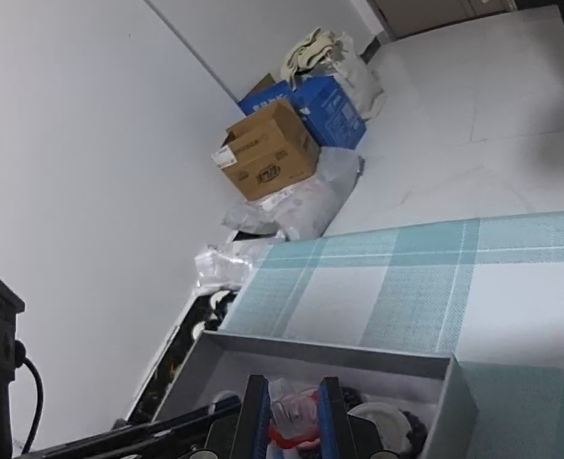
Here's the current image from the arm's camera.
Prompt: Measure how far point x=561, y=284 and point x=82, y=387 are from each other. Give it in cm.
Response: It's about 109.5 cm.

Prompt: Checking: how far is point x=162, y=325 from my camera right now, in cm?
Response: Roughly 108.5 cm from the viewpoint.

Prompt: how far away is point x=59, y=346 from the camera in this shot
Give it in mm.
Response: Depth: 853 mm.

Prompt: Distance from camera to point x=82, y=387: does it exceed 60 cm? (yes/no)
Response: yes

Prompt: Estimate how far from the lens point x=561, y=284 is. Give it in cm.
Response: It's roughly 17.9 cm from the lens.

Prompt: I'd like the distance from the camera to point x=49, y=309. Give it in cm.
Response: About 85.0 cm.

